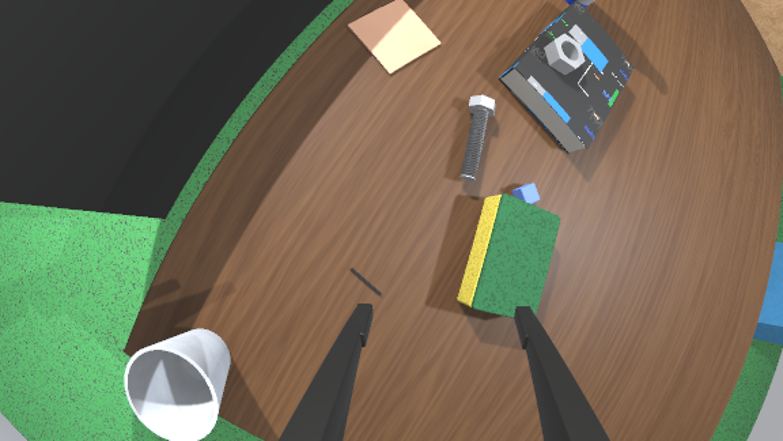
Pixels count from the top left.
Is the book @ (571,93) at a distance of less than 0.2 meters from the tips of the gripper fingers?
No
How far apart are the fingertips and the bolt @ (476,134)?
Approximately 0.214 meters
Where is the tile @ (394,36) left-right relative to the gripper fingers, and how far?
Left: 0.048 meters
